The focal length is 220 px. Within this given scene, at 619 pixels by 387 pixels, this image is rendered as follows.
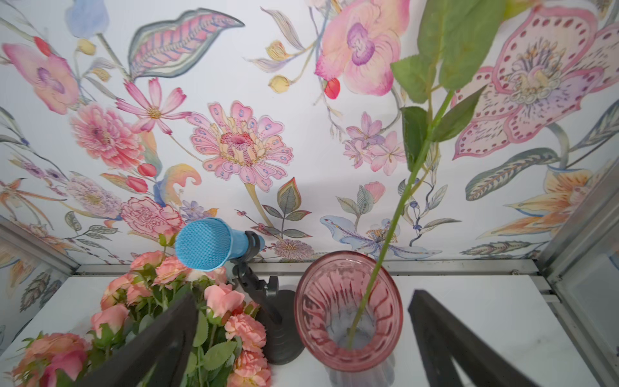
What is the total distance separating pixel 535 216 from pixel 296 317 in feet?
1.310

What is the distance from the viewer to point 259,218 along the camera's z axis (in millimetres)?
416

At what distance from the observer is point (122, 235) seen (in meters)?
0.529

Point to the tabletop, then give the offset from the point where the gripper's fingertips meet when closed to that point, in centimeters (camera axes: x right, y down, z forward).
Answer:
(502,308), offset (31.6, 13.1, 24.7)

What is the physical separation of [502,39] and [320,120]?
7.47 inches

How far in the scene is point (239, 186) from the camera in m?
0.369

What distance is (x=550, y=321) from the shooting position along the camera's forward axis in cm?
31.9

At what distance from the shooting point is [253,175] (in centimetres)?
34.8

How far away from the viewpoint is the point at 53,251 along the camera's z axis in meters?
0.627

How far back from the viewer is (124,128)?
1.058 ft

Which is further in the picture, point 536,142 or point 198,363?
point 198,363

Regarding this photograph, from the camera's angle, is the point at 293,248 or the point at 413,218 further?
the point at 293,248

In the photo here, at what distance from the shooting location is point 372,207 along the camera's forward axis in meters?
0.364

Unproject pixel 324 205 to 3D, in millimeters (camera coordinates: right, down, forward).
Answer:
(38, 31, 372)

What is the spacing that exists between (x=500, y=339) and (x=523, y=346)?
26 mm

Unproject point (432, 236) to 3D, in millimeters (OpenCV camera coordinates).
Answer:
(237, 86, 392)

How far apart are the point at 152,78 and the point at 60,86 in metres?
0.142

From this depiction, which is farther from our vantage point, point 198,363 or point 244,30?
point 198,363
